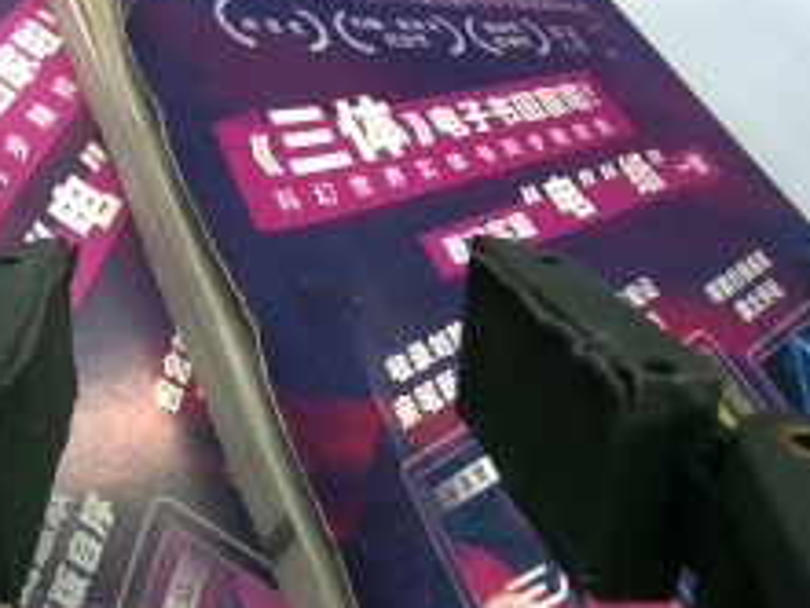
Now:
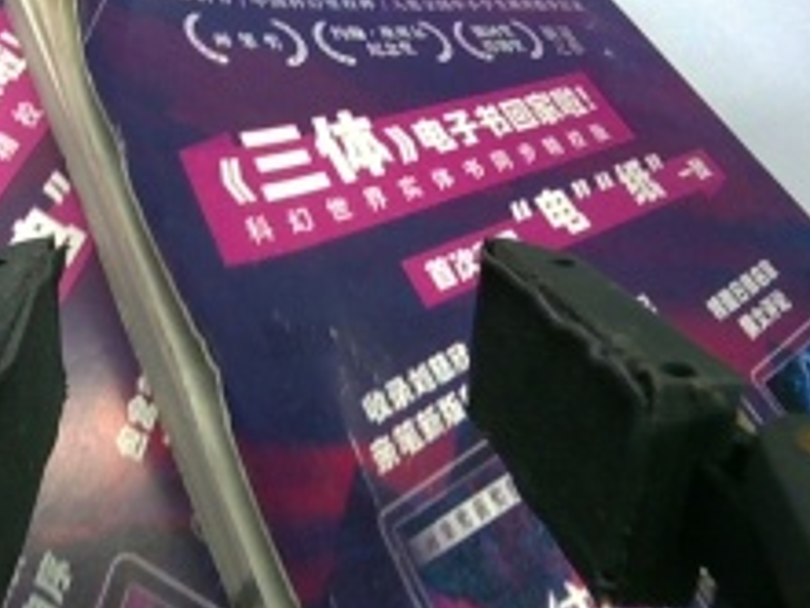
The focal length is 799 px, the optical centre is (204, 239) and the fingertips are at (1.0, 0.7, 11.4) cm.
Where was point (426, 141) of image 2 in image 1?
[442, 126]
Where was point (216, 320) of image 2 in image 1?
[251, 280]
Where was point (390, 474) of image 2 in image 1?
[412, 429]
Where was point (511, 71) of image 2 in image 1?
[520, 65]
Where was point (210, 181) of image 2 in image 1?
[242, 153]
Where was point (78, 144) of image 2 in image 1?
[117, 115]
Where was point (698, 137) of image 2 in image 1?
[696, 135]
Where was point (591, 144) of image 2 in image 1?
[596, 137]
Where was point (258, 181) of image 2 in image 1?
[286, 155]
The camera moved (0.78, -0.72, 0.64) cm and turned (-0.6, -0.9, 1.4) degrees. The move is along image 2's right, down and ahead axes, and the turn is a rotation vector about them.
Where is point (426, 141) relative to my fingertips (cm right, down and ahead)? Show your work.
In image 1: (442, 126)
Lens distortion: small
Corrected for the turn = (442, 126) rotated by (0.6, 0.9, -1.4) degrees = (453, 111)
Disparity in y = 111 - 141 = -30 px
Pixels from centre = 111 - 239 = -128 px
Depth = (focal length * move down - pixels from centre * move ahead) / disparity = (799 * (-0.72) - (-128) * 0.64) / (-30) = (-575.28 - (-81.92)) / (-30) = -493.36 / (-30) = 16.4 cm
Right of the camera = (x - centre x) * depth / focal length = (426 - 204) * 16.4 / 799 = 4.6 cm
Down from the camera = (y - centre y) * depth / focal length = (141 - 239) * 16.4 / 799 = -2.0 cm
Offset = (right, down, depth) - fingertips = (4.6, -2.0, 16.4) - (1.0, 0.7, 11.4) = (3.6, -2.7, 5.0) cm
Between the fingers? no
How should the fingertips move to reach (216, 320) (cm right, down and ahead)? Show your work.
In image 1: (251, 280)
Lens distortion: small
Corrected for the turn = (251, 280) rotated by (0.6, 0.9, -1.4) degrees = (264, 270)
Disparity in y = 270 - 320 = -50 px
Pixels from centre = 270 - 239 = 31 px
Depth = (focal length * move down - pixels from centre * move ahead) / disparity = (799 * (-0.72) - 31 * 0.64) / (-50) = (-575.28 - 19.84) / (-50) = -595.12 / (-50) = 11.9 cm
Right of the camera = (x - centre x) * depth / focal length = (216 - 204) * 11.9 / 799 = 0.2 cm
Down from the camera = (y - centre y) * depth / focal length = (320 - 239) * 11.9 / 799 = 1.2 cm
Offset = (right, down, depth) - fingertips = (0.2, 1.2, 11.9) - (1.0, 0.7, 11.4) = (-0.8, 0.5, 0.5) cm
Between the fingers? yes
